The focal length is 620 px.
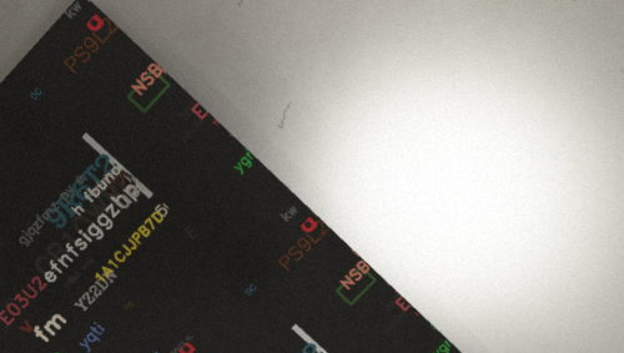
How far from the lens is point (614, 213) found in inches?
8.72

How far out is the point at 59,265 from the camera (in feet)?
0.594

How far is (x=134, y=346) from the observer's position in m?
0.188

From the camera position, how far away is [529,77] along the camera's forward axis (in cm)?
21.1

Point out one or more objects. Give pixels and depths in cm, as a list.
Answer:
- book (116, 299): 18.5 cm

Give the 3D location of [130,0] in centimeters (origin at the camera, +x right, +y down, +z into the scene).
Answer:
(-5.6, -5.4, 18.8)

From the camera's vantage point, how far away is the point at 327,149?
20.4 cm

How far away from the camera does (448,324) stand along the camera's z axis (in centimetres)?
21.8

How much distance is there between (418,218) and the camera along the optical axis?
0.212 meters

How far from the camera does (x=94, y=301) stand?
7.24 inches
